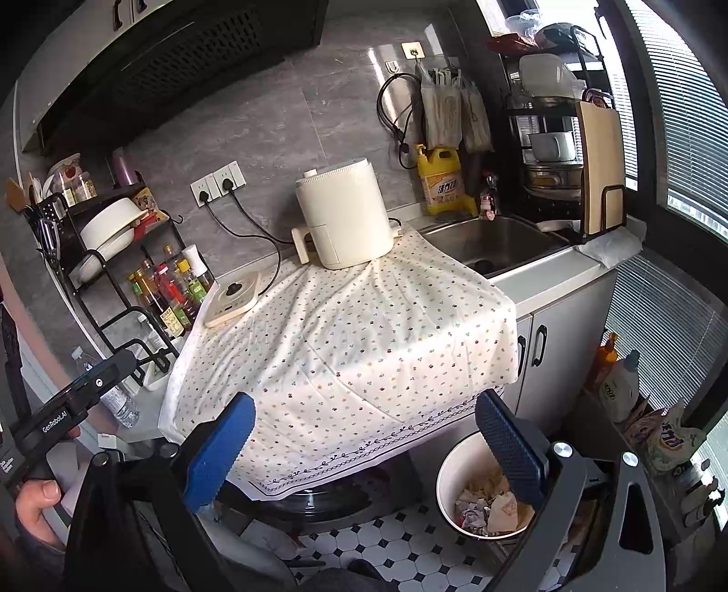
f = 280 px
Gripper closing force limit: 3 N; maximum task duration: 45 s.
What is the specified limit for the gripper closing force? 3 N
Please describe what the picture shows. The picture shows a kitchen corner with a cloth-covered counter, a white appliance, a metal sink, racks of bottles and dishes, and a waste bin, with two blue-padded gripper jaws in the foreground.
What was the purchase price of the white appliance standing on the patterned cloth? Cannot be determined from the photo.
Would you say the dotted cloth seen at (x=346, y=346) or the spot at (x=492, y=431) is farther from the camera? I think the dotted cloth seen at (x=346, y=346).
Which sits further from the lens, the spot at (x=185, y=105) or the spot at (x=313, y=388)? The spot at (x=185, y=105) is the more distant one.
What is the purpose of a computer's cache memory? Cache memory stores frequently used data so that the processor can access it more quickly.
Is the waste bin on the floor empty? No, the bin contains some discarded material.
